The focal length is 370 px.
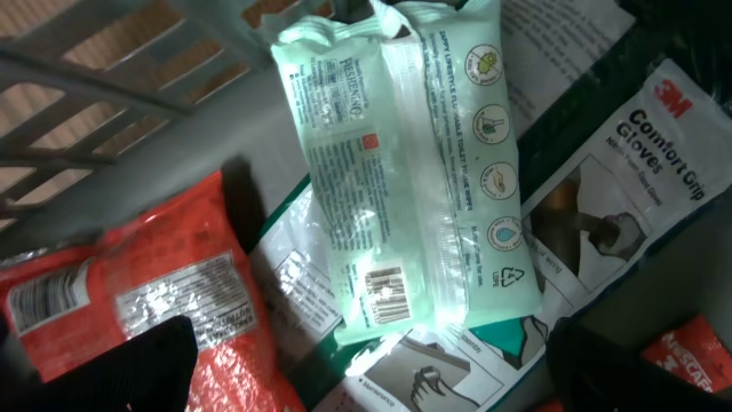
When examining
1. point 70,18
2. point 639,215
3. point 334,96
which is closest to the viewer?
point 70,18

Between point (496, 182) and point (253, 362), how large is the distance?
10.6cm

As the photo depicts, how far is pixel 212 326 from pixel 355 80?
9.9cm

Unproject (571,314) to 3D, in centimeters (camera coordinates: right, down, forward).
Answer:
(8.7, 4.6, 15.8)

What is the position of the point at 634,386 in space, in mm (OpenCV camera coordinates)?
(47, 32, 66)

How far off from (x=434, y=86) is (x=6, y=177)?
0.138 m

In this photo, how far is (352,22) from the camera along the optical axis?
13.5 centimetres

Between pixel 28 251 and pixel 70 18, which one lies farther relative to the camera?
pixel 28 251

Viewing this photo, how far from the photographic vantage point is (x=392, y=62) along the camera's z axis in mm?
119

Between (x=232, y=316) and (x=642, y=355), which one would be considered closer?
(x=232, y=316)

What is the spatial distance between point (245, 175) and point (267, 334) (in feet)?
0.210

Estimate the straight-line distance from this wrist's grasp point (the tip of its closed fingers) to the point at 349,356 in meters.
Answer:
0.063

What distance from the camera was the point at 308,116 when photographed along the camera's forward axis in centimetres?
12.5

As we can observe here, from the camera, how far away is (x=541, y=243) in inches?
5.83

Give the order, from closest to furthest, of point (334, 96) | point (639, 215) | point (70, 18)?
1. point (70, 18)
2. point (334, 96)
3. point (639, 215)

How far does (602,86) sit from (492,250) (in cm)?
7.8

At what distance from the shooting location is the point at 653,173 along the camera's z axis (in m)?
0.145

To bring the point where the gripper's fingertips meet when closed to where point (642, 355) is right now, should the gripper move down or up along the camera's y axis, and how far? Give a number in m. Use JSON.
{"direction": "down", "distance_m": 0.034}

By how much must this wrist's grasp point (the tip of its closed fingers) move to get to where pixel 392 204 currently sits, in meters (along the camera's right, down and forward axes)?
(0.009, -0.034, 0.032)

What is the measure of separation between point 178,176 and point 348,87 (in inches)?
3.26

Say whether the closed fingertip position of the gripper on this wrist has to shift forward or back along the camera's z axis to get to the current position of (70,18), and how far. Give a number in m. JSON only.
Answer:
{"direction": "back", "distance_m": 0.022}

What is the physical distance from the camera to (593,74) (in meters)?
0.140

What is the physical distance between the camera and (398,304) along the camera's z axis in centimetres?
13.4

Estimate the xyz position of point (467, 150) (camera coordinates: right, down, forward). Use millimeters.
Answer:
(32, -18, 122)

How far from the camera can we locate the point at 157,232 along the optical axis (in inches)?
5.39

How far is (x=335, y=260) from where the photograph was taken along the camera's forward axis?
0.437 feet

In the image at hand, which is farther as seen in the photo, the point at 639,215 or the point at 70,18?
the point at 639,215
